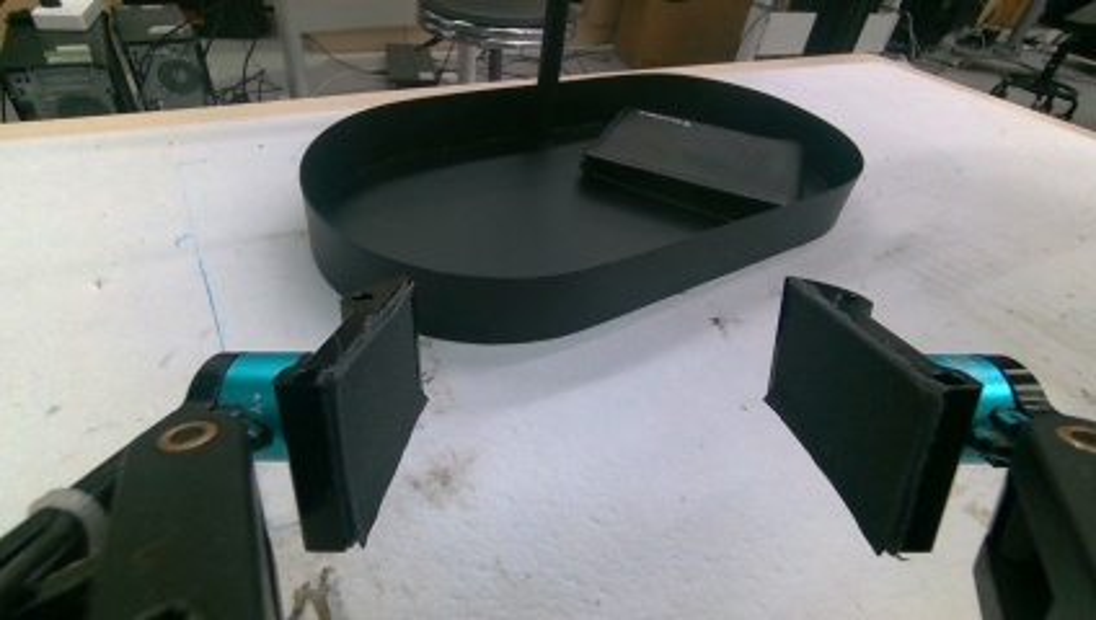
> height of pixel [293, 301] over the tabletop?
0 millimeters
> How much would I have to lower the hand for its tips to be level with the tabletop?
66 millimeters
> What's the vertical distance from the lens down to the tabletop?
143 millimeters
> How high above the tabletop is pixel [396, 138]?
18 millimeters
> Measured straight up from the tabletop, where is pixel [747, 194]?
19 millimeters
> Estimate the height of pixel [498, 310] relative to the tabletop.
17 millimeters
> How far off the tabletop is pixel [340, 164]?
15 millimeters
